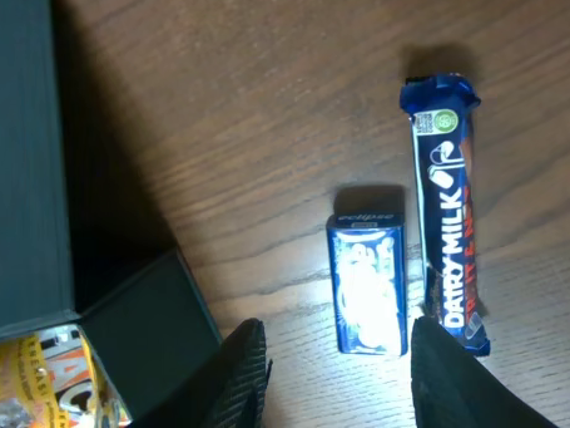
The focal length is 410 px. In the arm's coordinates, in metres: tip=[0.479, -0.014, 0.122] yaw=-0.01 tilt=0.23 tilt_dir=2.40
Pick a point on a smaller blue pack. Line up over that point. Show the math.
Smaller blue pack: at (366, 235)
Spot straight below the gripper: (376, 200)
Gap right in the image ≈ -0.003 m
Gap up in the image ≈ -0.012 m
Image right, in the arm's axes = (cos(yaw), sin(yaw)) = (cos(-0.01), sin(-0.01)) = (1.000, -0.010)
Image up, in the arm's axes = (-sin(yaw), cos(yaw)) = (0.010, 1.000)
Move = gap right × image right + gap up × image up = -0.003 × (1.000, -0.010) + (-0.012) × (0.010, 1.000) = (-0.003, -0.012) m
New position = tip + move = (0.479, -0.014) + (-0.003, -0.012) = (0.476, -0.026) m
Distance to move = √((-0.003)² + (-0.012)²) = 0.012 m
Already lined up (within 0.02 m)? 0.012 < 0.02, so yes
